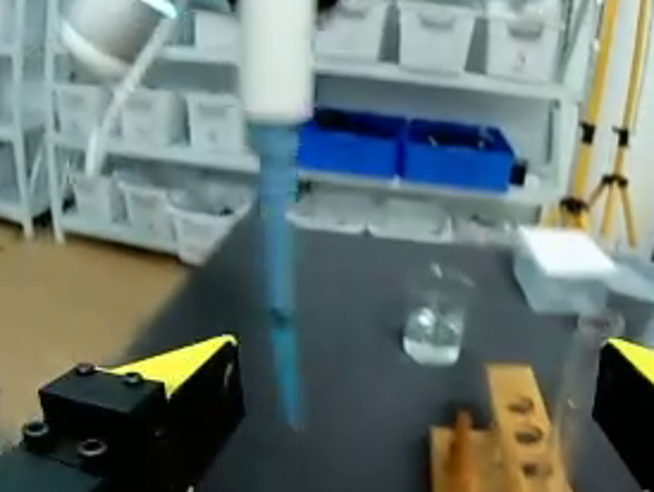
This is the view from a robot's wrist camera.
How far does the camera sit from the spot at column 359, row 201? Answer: Roughly 2.245 m.
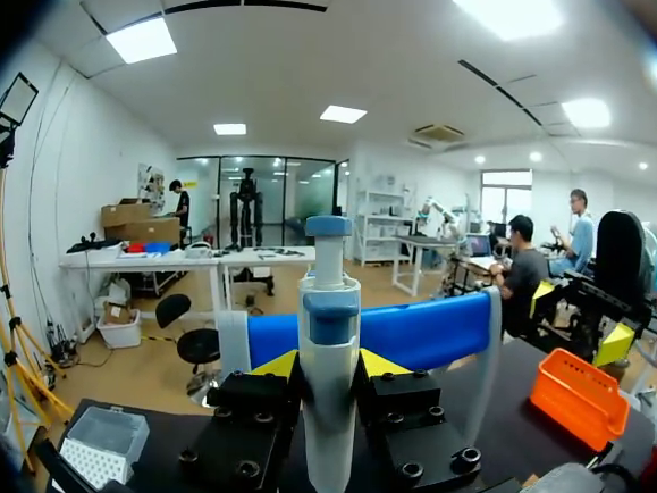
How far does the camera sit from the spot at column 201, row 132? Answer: Roughly 3.959 m.
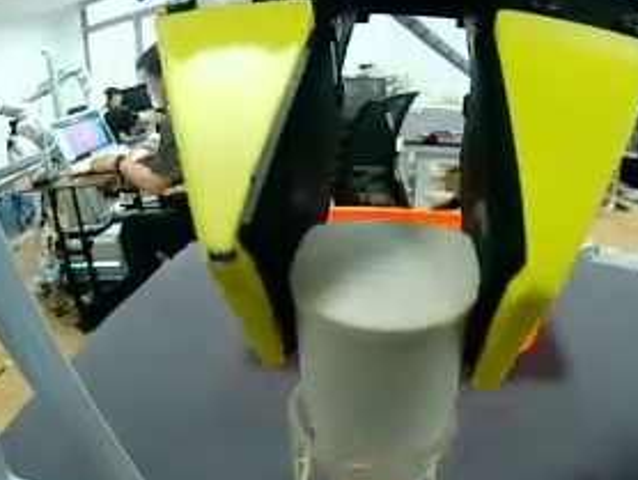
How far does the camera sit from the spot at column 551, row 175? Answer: Roughly 0.069 m.
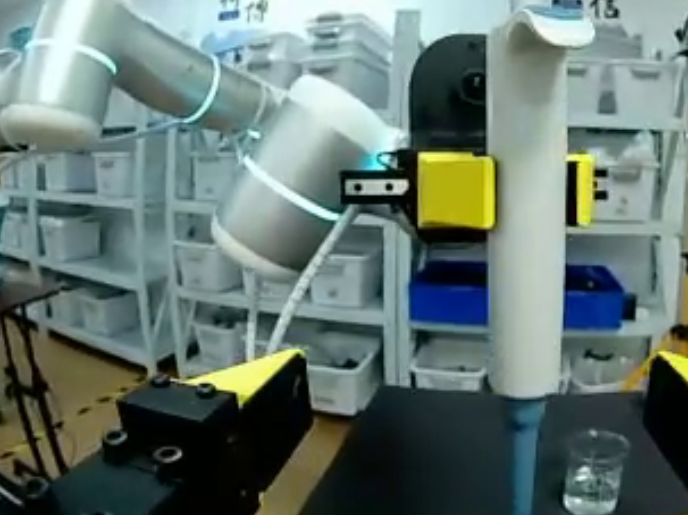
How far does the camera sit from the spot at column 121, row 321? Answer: Roughly 2.790 m.
